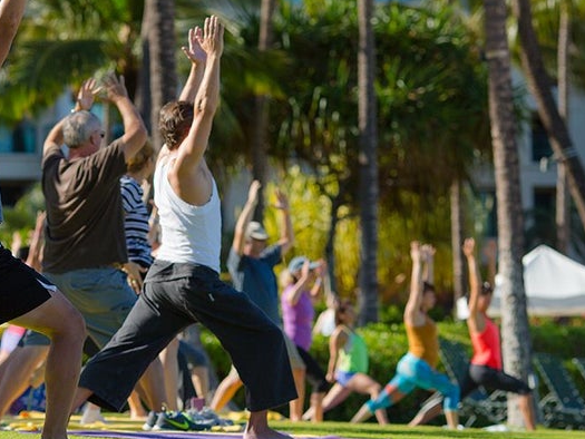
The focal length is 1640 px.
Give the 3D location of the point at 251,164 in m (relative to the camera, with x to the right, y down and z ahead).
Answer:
(-0.74, -0.99, 29.59)

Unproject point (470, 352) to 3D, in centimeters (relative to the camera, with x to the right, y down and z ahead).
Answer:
(257, 192, 2375)

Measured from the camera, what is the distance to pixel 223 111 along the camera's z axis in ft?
87.8

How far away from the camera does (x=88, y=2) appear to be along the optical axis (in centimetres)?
2597

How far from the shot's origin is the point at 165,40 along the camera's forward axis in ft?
61.1

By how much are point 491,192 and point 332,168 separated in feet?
98.8

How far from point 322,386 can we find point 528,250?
141 ft

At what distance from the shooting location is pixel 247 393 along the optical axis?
9337 millimetres

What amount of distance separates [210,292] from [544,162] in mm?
36087

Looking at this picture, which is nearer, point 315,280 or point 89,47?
point 315,280

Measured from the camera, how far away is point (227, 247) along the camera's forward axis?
4090 centimetres

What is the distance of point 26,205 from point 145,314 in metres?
39.3

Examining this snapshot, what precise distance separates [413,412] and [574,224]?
4046 cm

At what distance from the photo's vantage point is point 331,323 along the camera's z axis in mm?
18550

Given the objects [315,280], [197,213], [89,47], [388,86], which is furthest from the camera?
[388,86]

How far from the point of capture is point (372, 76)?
25.6 metres

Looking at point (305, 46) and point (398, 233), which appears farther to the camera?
point (398, 233)

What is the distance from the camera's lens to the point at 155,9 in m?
18.8

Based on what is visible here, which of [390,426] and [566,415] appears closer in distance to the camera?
[390,426]

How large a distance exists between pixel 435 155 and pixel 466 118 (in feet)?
2.89

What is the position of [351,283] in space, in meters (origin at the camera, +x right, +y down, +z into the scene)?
(1.55, 1.68, 43.10)

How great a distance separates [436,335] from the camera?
16.6 metres

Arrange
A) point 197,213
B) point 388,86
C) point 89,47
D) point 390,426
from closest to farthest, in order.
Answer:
point 197,213 → point 390,426 → point 89,47 → point 388,86
